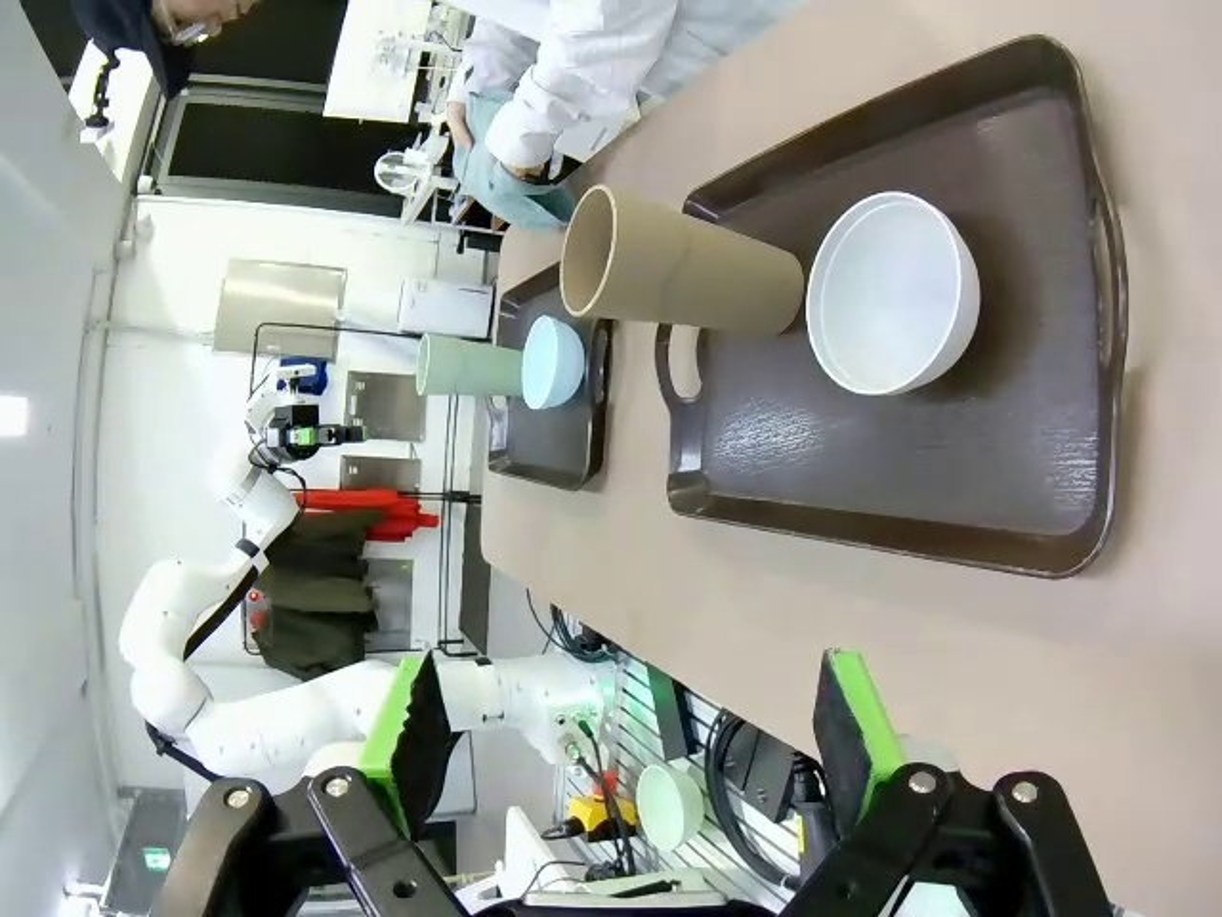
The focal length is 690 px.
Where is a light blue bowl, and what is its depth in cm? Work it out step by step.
Position in the image: (554, 358)
Endpoints: (553, 319), (553, 405)
Size in the image = 405 - 319 = 86 px
Real size ≈ 9.9 cm
Distance from the camera = focal length * real size / size in the image = 690 * 9.9 / 86 = 79.4 cm
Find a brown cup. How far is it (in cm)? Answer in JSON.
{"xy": [638, 262], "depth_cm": 41.0}
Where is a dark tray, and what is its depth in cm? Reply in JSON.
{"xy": [986, 467], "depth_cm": 34.5}
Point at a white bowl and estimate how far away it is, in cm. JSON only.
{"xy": [892, 291], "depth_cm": 39.1}
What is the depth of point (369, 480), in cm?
431.7
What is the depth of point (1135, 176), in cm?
25.4
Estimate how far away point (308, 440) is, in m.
1.03
